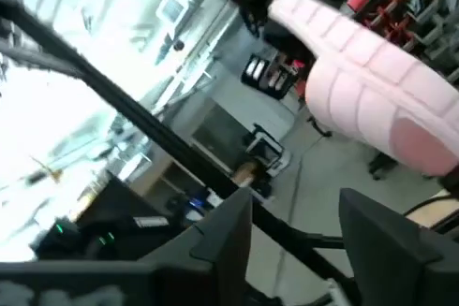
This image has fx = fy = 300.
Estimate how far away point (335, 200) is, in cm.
304.6
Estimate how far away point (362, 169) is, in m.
3.040
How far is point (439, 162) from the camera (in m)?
0.160
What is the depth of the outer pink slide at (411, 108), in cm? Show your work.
Real span ≈ 5.0 cm
Edge pixels: (386, 152), (434, 71)
Span in pixels = √((434 - 386)² + (152 - 71)²) = 94 px
Depth = focal length · real span / span in pixels = 300 · 5.0 / 94 = 16.0 cm
